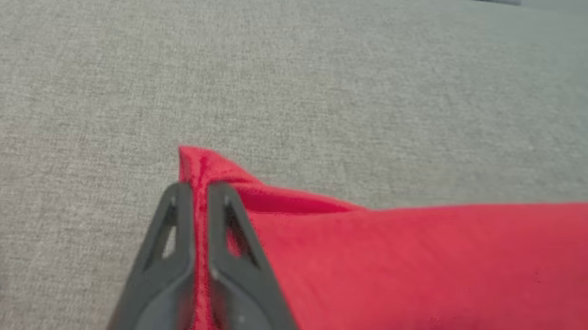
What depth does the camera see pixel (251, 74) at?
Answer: 0.202 m
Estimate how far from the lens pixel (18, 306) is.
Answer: 0.119 m
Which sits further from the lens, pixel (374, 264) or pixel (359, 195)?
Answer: Pixel (359, 195)
